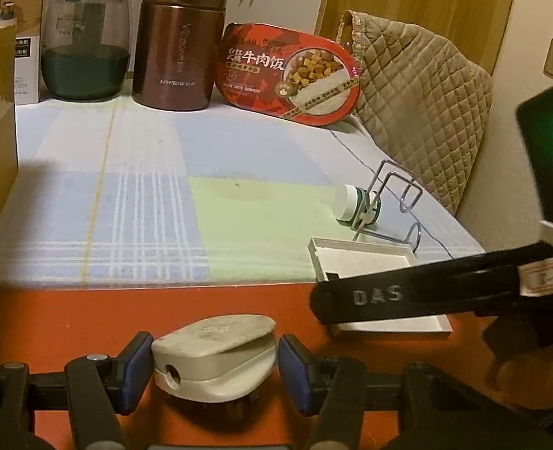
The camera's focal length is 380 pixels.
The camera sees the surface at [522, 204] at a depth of 758 mm.
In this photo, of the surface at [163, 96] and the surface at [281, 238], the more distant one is the surface at [163, 96].
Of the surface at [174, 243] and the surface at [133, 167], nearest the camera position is the surface at [174, 243].
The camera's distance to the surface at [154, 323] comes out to 192 mm.
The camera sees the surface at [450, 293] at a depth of 134 mm.
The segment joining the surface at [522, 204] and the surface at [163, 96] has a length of 785 mm.
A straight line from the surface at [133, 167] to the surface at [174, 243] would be 113 mm long.
